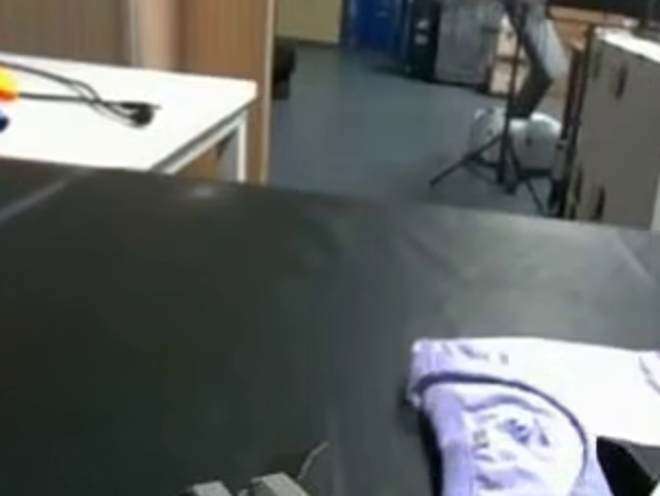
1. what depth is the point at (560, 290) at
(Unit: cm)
54.1 cm
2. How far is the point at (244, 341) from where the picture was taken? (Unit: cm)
45.3 cm
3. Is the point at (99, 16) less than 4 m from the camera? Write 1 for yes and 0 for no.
1
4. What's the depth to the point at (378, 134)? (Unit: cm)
441.0 cm
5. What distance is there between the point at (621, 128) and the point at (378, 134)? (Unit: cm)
286.7 cm
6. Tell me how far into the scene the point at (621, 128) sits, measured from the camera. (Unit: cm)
159.5 cm
